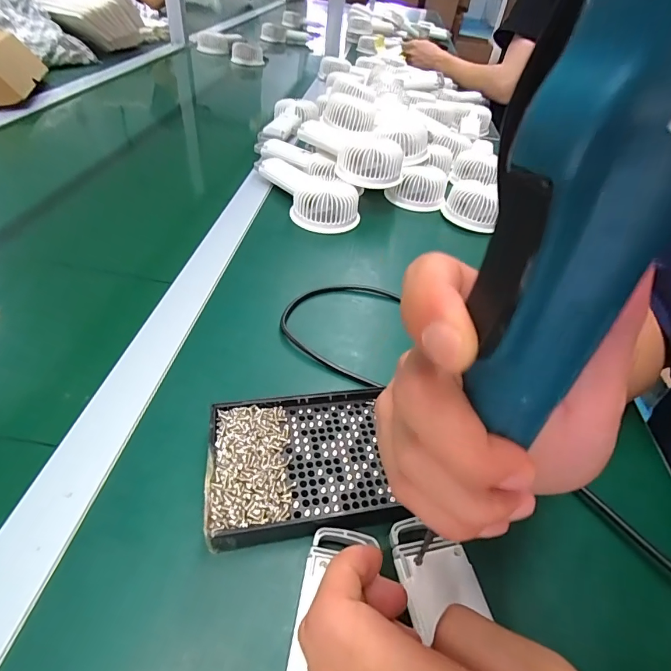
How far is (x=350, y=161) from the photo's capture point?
1.664 ft

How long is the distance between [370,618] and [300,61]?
1617mm

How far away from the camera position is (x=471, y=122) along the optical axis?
2.661ft

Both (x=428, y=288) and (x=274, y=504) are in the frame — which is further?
(x=274, y=504)

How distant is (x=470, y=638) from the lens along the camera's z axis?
135mm

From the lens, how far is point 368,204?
557 mm

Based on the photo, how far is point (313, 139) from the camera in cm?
55.2

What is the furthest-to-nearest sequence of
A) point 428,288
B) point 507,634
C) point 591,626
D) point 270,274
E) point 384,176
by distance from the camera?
1. point 384,176
2. point 270,274
3. point 591,626
4. point 507,634
5. point 428,288

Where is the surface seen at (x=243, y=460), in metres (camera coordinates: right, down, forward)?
(-0.058, 0.079, 0.249)

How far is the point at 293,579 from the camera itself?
0.225 m

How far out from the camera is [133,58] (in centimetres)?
99.4

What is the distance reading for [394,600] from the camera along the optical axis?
17.0 centimetres

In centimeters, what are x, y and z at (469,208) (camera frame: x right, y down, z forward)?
(18.0, -17.1, 53.3)

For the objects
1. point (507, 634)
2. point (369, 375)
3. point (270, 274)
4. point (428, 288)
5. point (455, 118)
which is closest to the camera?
point (428, 288)

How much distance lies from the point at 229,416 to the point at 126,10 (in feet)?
3.613

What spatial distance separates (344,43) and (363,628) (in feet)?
5.458

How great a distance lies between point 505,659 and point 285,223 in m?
0.469

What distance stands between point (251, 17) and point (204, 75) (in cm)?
69.3

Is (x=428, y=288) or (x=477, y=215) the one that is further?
(x=477, y=215)

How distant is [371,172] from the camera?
0.502 metres

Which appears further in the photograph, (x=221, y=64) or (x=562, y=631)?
(x=221, y=64)

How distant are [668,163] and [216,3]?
2340 mm

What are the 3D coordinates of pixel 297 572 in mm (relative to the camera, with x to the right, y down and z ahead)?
(-22, 136, 228)
